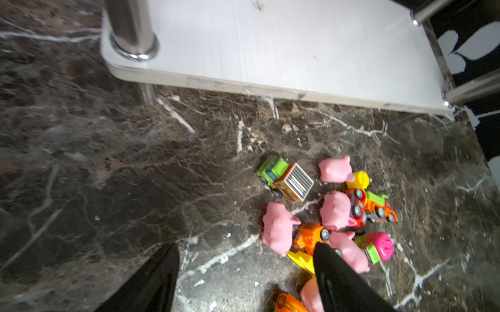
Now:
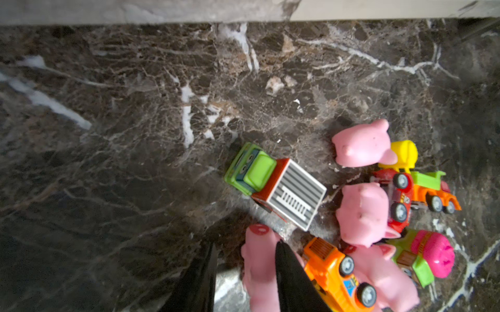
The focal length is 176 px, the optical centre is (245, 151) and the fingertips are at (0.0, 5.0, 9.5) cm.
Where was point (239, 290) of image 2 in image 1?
[258, 244]
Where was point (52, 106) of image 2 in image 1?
[179, 119]
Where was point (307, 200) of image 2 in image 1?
[304, 185]
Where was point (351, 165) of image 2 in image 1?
[329, 180]
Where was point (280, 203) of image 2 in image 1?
[290, 183]
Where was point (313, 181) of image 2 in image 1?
[307, 177]
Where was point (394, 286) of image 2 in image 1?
[353, 254]
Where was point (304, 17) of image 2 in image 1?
[307, 99]
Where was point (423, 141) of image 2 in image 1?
[377, 179]
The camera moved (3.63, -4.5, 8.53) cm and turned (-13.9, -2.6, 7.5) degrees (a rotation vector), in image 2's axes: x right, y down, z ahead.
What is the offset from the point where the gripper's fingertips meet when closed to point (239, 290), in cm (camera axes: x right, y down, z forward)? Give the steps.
In image 1: (258, 244)
Lens distortion: small
With the camera's turn undone = (258, 244) rotated by (13.9, 2.6, -7.5) degrees = (273, 192)
Disparity in y = 192 - 290 = -98 px
Pixels from centre = 192 - 151 = 41 px
Depth = (focal length * move down - pixels from centre * move ahead) / disparity = (176 * (-4.5) - 41 * 8.53) / (-98) = (-792 - 349.73) / (-98) = -1141.73 / (-98) = 11.7 cm
Right of the camera: about -0.4 cm
Down from the camera: about 8.7 cm
From the fingertips = (right, down, depth) - fingertips = (-0.4, 8.7, 11.7) - (0.0, 5.0, 9.5) = (-0.4, 3.7, 2.2) cm
Would closing now pinch that exact spot? no
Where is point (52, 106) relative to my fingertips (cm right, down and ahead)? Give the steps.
In image 1: (179, 119)
Lens distortion: small
With the camera's turn undone = (179, 119) rotated by (13.9, 2.6, -7.5) degrees = (177, 82)
Disparity in x = 177 - 52 = 125 px
Pixels from centre = 177 - 245 = -68 px
Depth = (focal length * move right - pixels from centre * move ahead) / disparity = (176 * 3.63 - (-68) * 8.53) / 125 = (638.88 - (-580.04)) / 125 = 1218.92 / 125 = 9.8 cm
Right of the camera: about -10.8 cm
Down from the camera: about -2.3 cm
From the fingertips = (right, down, depth) - fingertips = (-10.8, -2.3, 9.8) - (0.0, 5.0, 9.5) = (-10.8, -7.3, 0.3) cm
Would closing now pinch that exact spot? no
